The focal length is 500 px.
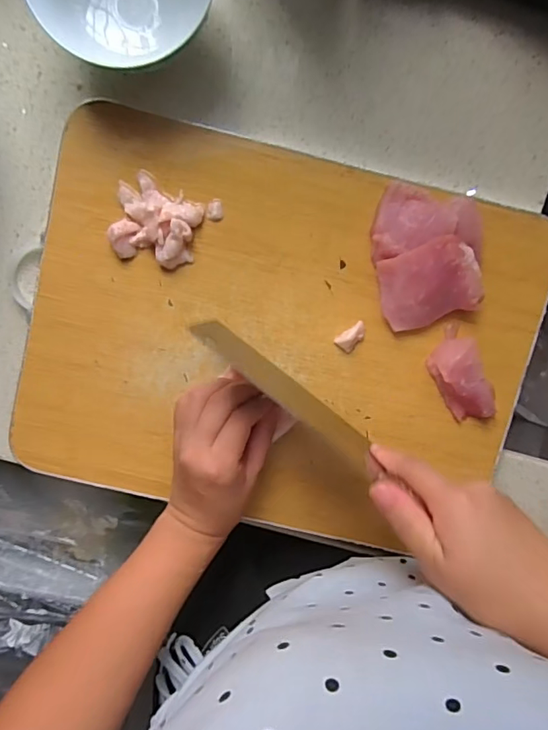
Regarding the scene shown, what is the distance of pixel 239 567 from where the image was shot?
16.74 inches

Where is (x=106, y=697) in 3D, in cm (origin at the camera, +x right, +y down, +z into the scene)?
(-10.4, 20.8, 31.3)

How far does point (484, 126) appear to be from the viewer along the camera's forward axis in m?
0.40

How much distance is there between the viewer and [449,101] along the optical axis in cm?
39.3

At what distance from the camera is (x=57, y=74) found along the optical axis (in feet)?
1.29

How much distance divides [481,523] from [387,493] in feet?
0.17

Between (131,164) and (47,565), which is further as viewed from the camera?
(47,565)

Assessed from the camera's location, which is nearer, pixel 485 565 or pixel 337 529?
pixel 485 565

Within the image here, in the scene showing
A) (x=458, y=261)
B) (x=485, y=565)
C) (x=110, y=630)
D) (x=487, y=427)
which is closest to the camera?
(x=485, y=565)

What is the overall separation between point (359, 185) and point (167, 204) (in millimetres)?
148

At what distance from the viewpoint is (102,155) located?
1.248 feet

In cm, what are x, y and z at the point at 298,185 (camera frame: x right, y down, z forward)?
(1.9, -14.0, 39.0)

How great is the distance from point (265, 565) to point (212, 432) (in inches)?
5.69

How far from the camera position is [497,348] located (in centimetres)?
40.6

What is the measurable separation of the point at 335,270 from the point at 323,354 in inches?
2.63

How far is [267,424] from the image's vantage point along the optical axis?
37.9 centimetres

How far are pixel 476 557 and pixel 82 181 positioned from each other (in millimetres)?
369

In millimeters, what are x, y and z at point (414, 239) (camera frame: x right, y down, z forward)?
(106, -95, 375)

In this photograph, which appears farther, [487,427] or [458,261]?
[487,427]

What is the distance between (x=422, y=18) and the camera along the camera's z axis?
1.264 ft

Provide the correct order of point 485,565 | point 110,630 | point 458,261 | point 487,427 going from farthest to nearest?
point 487,427
point 458,261
point 110,630
point 485,565

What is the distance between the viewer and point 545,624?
24.9cm

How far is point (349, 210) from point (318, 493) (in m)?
0.24
